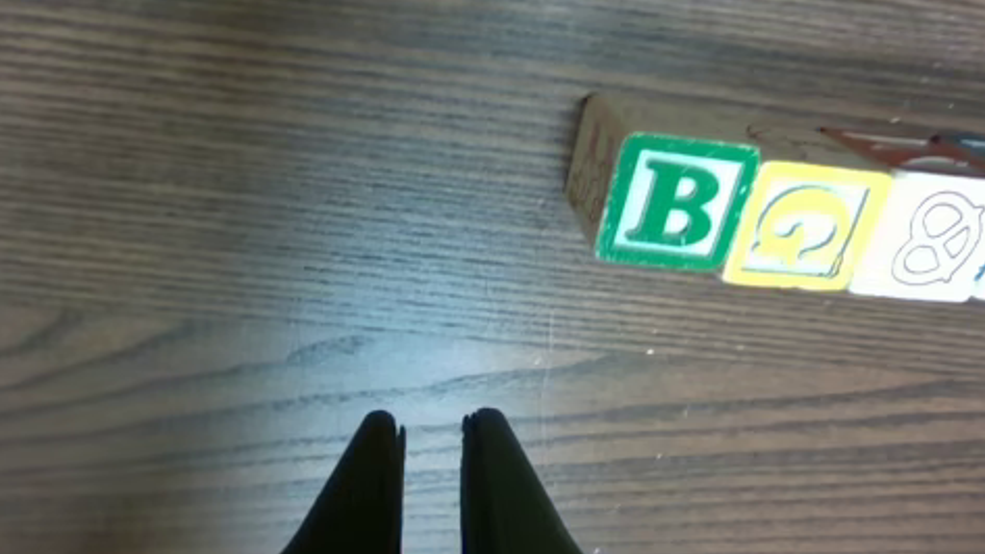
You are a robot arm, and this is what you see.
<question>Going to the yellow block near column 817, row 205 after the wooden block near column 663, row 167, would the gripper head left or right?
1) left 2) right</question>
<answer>2)</answer>
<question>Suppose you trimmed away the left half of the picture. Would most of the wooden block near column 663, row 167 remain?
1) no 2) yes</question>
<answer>2)</answer>
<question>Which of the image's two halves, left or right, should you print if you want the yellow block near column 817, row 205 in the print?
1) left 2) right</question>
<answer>2)</answer>
